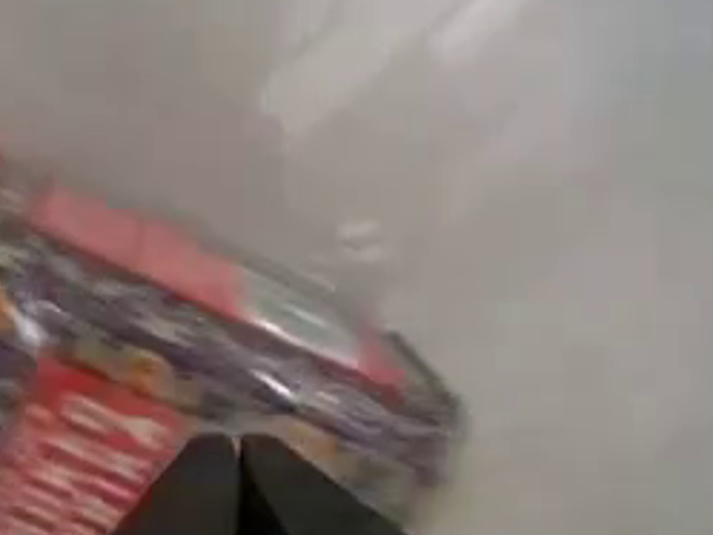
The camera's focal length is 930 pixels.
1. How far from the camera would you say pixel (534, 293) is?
~6.8 in.
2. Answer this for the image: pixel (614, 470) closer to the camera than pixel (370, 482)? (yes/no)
No.
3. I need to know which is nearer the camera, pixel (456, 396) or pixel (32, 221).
Pixel (32, 221).
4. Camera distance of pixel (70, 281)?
~4.5 in.
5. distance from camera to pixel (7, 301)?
~4.4 in.
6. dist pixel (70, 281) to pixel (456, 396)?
~3.3 in.
